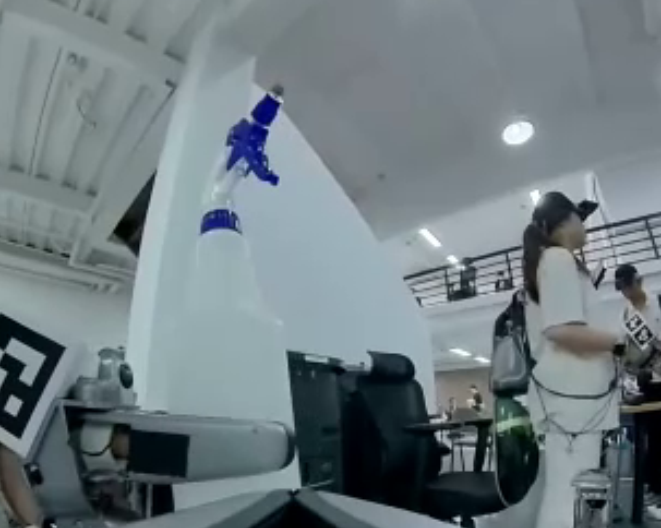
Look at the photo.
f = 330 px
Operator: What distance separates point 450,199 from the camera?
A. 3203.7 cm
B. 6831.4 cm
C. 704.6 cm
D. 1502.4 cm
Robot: C
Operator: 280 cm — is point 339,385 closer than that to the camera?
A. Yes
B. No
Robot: A
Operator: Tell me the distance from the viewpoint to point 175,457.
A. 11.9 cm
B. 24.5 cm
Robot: A
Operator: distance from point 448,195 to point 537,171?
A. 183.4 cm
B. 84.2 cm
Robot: A
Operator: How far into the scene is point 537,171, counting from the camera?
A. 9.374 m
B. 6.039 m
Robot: B
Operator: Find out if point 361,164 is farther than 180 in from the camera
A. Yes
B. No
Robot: A
